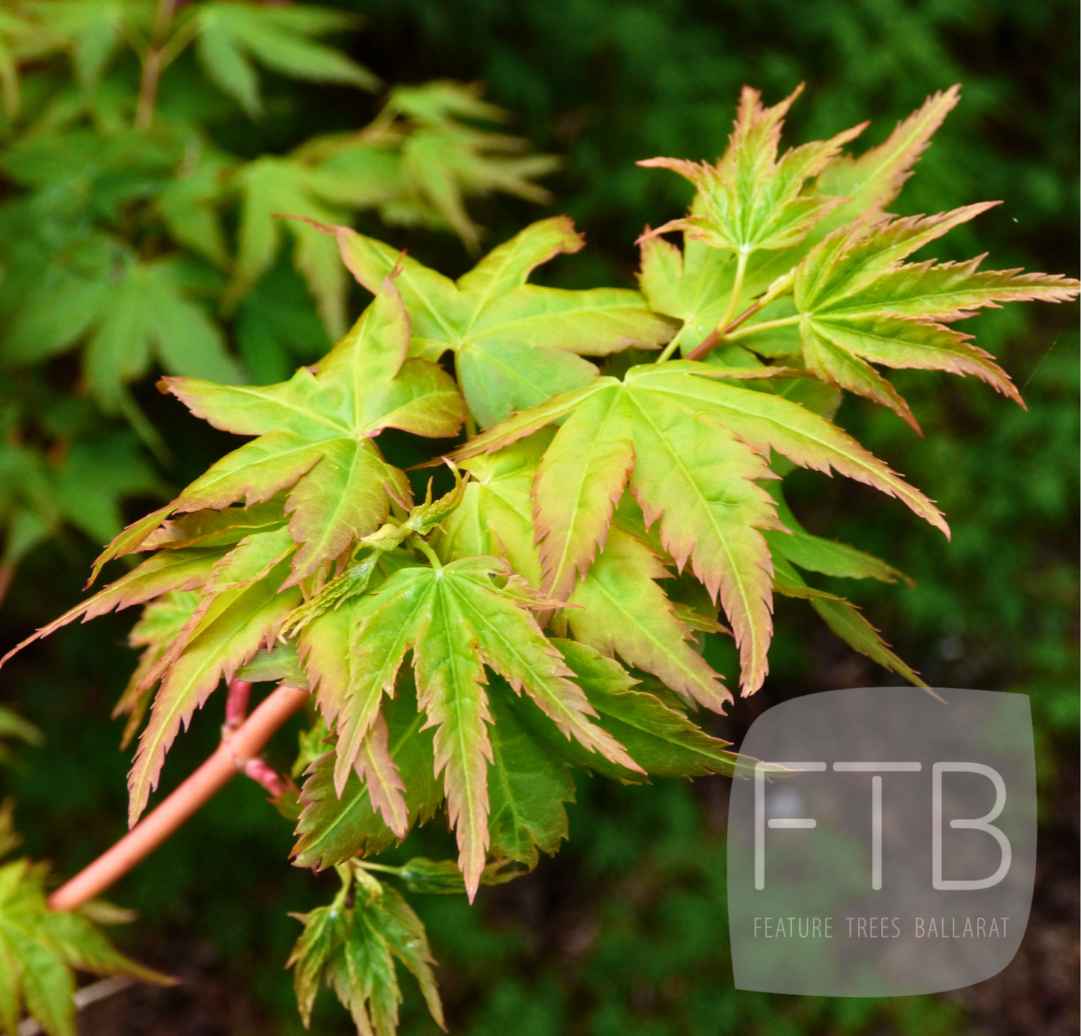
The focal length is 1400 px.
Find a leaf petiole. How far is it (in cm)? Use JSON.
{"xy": [764, 327], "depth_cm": 16.6}
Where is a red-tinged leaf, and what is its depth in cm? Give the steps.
Position in the image: (509, 317)
Edge pixels: (347, 265), (665, 340)
Apparent span = sqrt((665 - 347)**2 + (340 - 265)**2) = 327 px
Real span ~ 4.1 cm
Distance from the camera = focal length * real span / apparent span = 1400 * 4.1 / 327 = 17.6 cm
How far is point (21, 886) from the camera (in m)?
0.208
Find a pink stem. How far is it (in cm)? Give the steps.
Position in the image: (181, 800)
Edge pixels: (51, 909), (306, 692)
Apparent span = sqrt((306 - 51)**2 + (909 - 692)**2) = 335 px
Real span ~ 4.3 cm
Distance from the camera = focal length * real span / apparent span = 1400 * 4.3 / 335 = 18.0 cm
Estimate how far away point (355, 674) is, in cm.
14.8
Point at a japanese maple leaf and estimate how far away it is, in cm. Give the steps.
Position in the image: (683, 481)
Edge pixels: (463, 447), (942, 520)
Apparent span = sqrt((942 - 463)**2 + (520 - 447)**2) = 485 px
Real span ~ 5.4 cm
Distance from the camera = focal length * real span / apparent span = 1400 * 5.4 / 485 = 15.6 cm
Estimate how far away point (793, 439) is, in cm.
15.6
